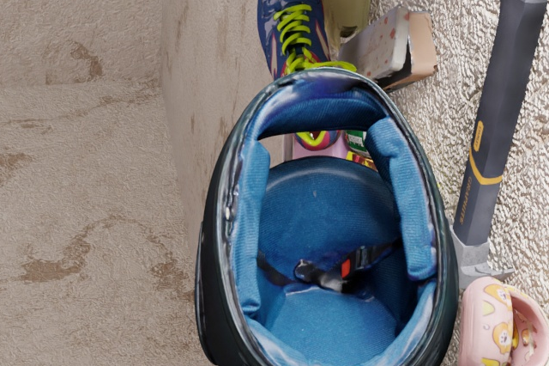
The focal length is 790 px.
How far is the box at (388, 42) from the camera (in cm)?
93.2
